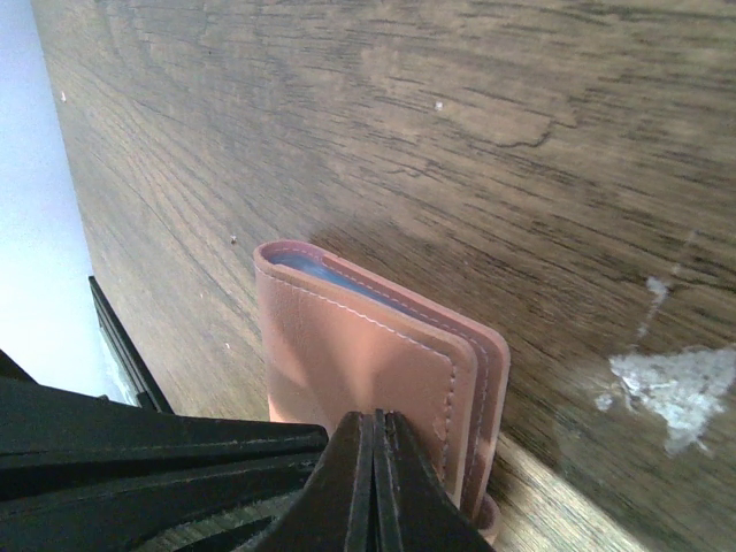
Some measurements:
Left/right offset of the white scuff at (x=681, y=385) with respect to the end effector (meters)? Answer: right 0.04 m
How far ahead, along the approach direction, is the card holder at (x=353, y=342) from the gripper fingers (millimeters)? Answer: 10 mm
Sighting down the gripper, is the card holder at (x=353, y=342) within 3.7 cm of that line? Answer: yep
